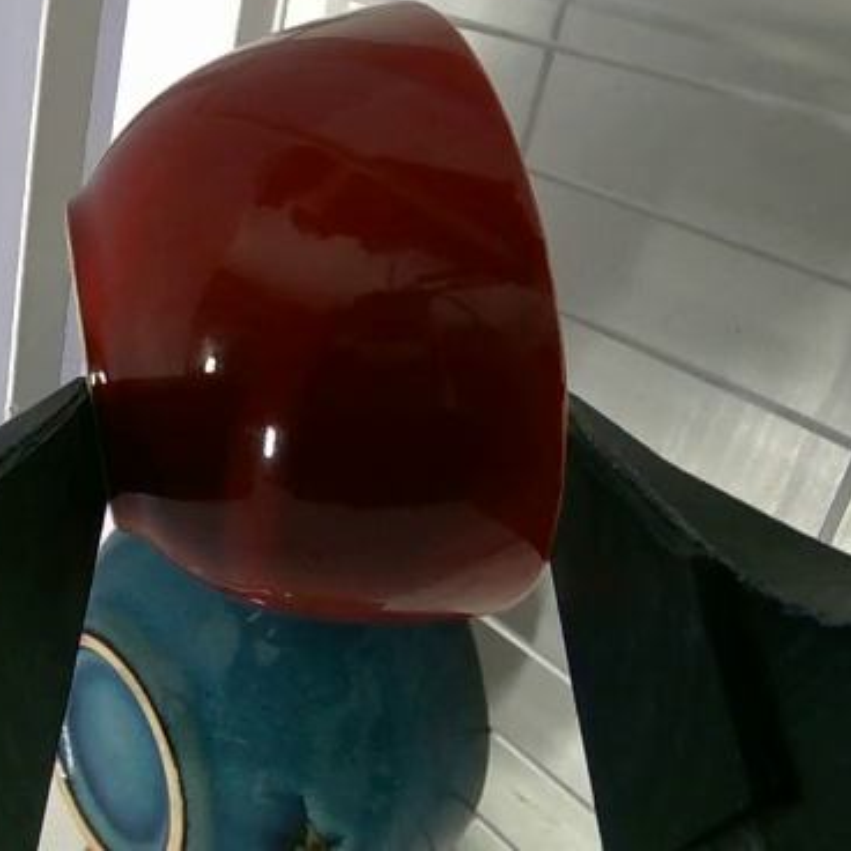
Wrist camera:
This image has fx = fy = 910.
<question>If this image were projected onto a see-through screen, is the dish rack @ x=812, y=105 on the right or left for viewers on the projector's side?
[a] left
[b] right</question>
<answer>[b]</answer>
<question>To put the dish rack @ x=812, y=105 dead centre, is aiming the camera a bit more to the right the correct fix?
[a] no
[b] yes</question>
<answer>[b]</answer>
